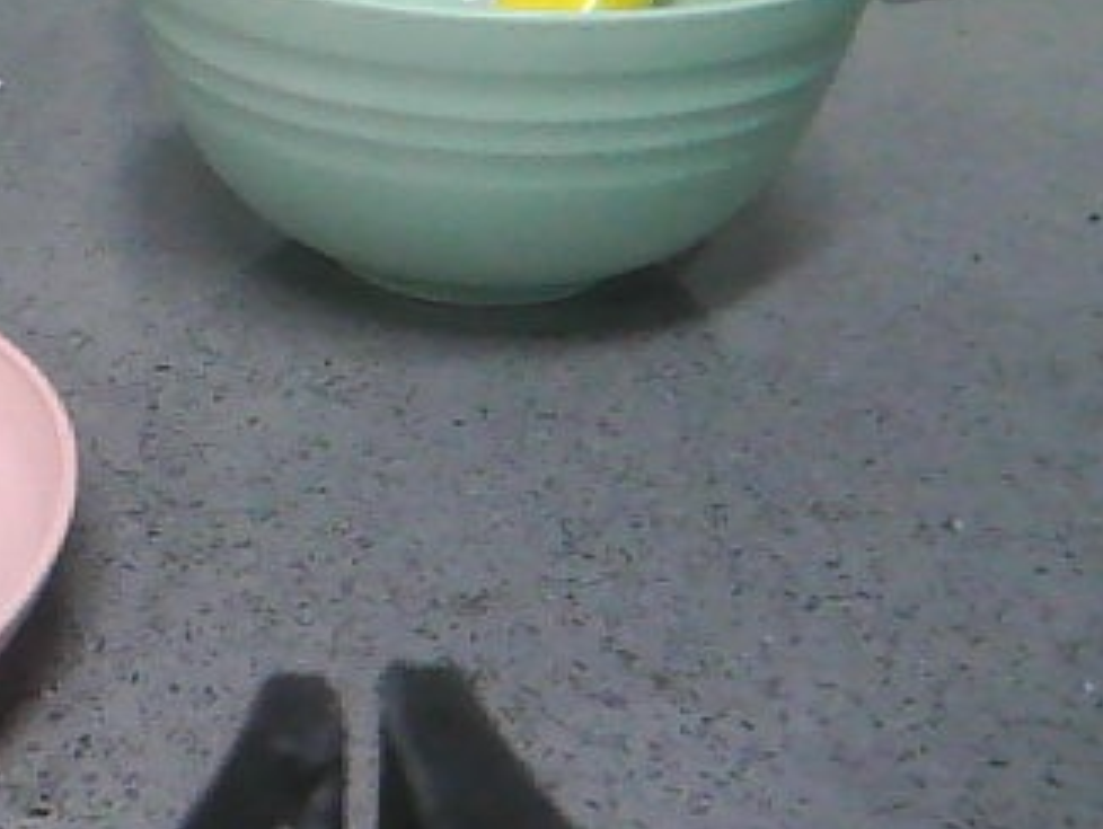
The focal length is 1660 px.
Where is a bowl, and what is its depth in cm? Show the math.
Position in the image: (468, 150)
Edges: (160, 64), (837, 64)
Size in pixels = 837 - 160 = 677 px
Actual size ~ 16.2 cm
Depth = focal length * actual size / size in pixels = 1660 * 16.2 / 677 = 39.7 cm
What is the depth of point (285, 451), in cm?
38.5
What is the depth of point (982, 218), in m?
0.521
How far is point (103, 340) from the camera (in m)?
0.427
